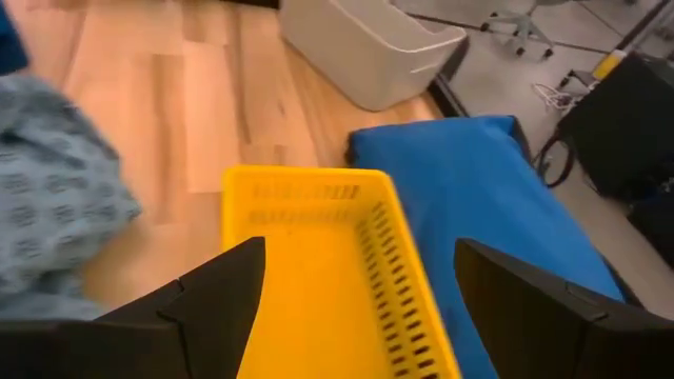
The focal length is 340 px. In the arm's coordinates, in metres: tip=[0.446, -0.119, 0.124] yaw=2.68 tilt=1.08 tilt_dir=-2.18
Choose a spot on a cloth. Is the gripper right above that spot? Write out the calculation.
Cloth: at (474, 194)
Going straight down, the gripper lands at: (292, 356)
Gap right in the picture: about 0.110 m
Gap up in the picture: about 0.100 m
Picture right, in the arm's axes = (cos(yaw), sin(yaw)) = (cos(2.68), sin(2.68)) = (-0.895, 0.445)
Picture up, in the arm's axes = (-sin(yaw), cos(yaw)) = (-0.445, -0.895)
Move = gap right * picture right + gap up * picture up = 0.110 * (-0.895, 0.445) + 0.100 * (-0.445, -0.895) = (-0.143, -0.041) m
New position = tip + move = (0.446, -0.119) + (-0.143, -0.041) = (0.303, -0.160) m
Distance to move = sqrt((-0.143)^2 + (-0.041)^2) = 0.149 m
Lined up (within 0.02 m)? 0.149 >= 0.02, so no
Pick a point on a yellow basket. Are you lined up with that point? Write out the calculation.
Yellow basket: at (348, 324)
Going straight down, the gripper lands at: (292, 356)
Gap right in the picture: about 0.036 m
Gap up in the picture: about 0.022 m
Picture right, in the arm's axes = (cos(yaw), sin(yaw)) = (cos(2.68), sin(2.68)) = (-0.895, 0.445)
Picture up, in the arm's axes = (-sin(yaw), cos(yaw)) = (-0.445, -0.895)
Move = gap right * picture right + gap up * picture up = 0.036 * (-0.895, 0.445) + 0.022 * (-0.445, -0.895) = (-0.042, -0.004) m
New position = tip + move = (0.446, -0.119) + (-0.042, -0.004) = (0.404, -0.123) m
Distance to move = sqrt((-0.042)^2 + (-0.004)^2) = 0.042 m
Lined up (within 0.02 m)? 0.042 >= 0.02, so no
